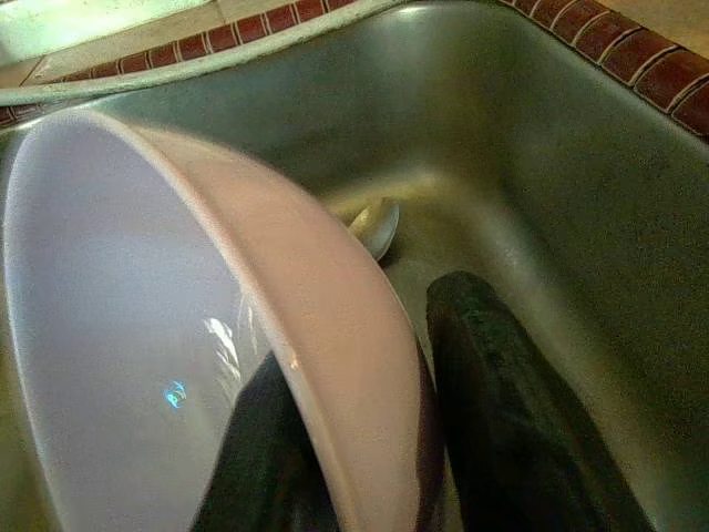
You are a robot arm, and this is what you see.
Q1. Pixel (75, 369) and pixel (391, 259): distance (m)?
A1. ~0.219 meters

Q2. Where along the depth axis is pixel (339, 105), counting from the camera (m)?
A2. About 0.296 meters from the camera.

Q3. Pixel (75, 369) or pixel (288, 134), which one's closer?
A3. It looks like pixel (75, 369) is nearer.

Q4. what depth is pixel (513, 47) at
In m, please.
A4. Looks like 0.229 meters.

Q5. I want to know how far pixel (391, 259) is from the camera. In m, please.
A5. About 0.330 meters.

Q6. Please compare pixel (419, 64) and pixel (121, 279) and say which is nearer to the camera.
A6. Pixel (121, 279) is closer.

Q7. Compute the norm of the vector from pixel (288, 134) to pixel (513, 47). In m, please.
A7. Best guess: 0.151 meters.

